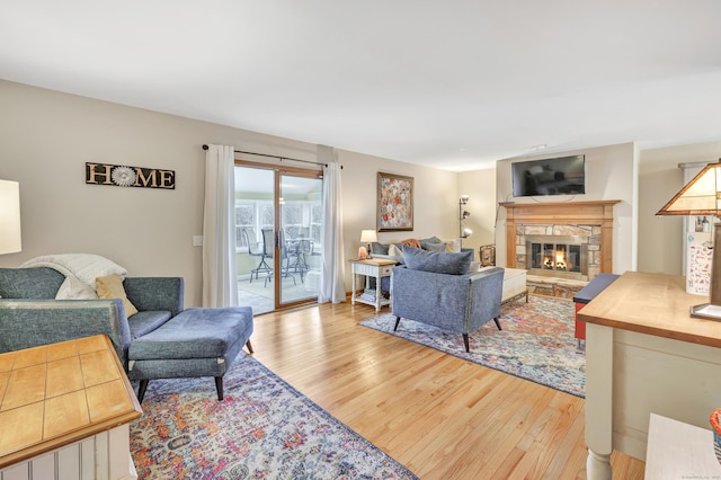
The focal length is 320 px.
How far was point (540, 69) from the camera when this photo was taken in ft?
8.08

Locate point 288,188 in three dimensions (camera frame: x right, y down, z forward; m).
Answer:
(-1.00, -0.72, 4.54)

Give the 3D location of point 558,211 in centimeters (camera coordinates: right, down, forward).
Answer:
(332, -48, 543)

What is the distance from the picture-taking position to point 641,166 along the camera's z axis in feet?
17.2

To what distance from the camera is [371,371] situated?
2688 millimetres

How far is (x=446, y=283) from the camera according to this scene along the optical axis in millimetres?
3053

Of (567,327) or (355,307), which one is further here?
(355,307)

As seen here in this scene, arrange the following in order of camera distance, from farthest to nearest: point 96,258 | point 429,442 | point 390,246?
1. point 390,246
2. point 96,258
3. point 429,442

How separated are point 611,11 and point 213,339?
3083 mm

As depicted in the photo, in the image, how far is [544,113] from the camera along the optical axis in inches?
136

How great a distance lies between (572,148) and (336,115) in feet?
12.9

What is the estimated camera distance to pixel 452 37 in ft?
6.66

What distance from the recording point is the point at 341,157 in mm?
5074

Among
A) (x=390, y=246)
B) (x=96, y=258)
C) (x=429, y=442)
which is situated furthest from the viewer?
(x=390, y=246)

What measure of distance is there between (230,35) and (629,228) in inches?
224

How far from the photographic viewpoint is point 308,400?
225 centimetres

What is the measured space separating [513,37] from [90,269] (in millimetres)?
3549

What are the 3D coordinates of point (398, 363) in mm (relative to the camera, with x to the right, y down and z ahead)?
(330, 1079, 2824)

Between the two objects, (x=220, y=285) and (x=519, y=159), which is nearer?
(x=220, y=285)

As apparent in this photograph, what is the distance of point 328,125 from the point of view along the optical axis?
12.6 ft

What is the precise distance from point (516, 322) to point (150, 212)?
4257mm

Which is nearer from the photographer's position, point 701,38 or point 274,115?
point 701,38

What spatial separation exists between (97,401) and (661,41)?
347 cm
